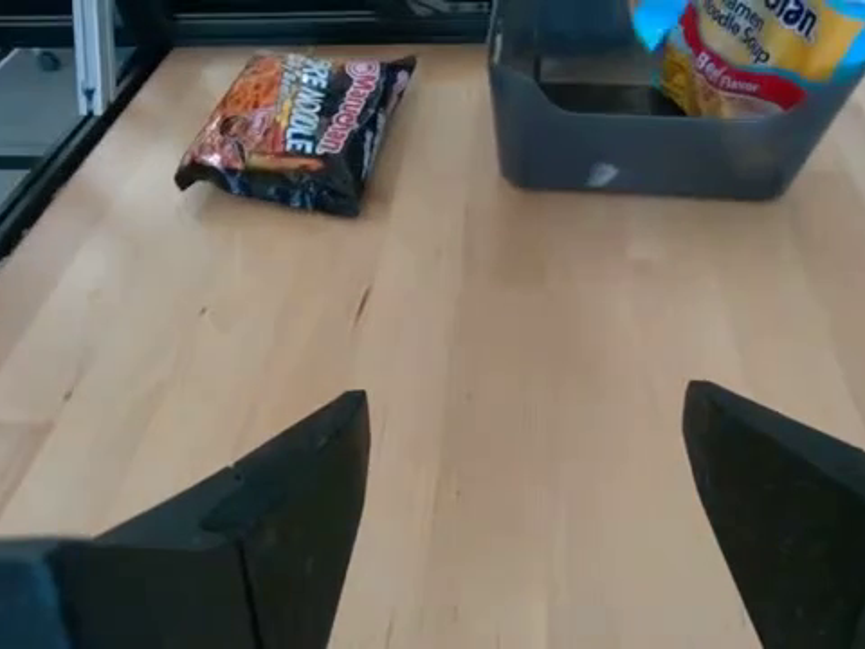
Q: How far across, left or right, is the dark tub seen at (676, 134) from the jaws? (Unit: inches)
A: Maybe 4.3 inches to the right.
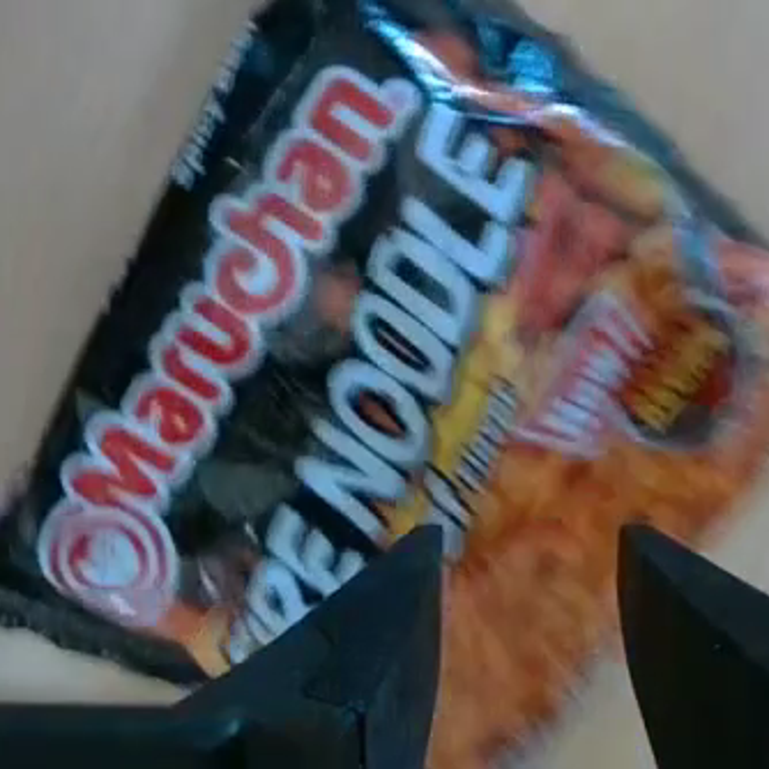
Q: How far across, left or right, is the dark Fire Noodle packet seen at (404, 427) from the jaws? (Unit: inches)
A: Maybe 0.8 inches to the left.
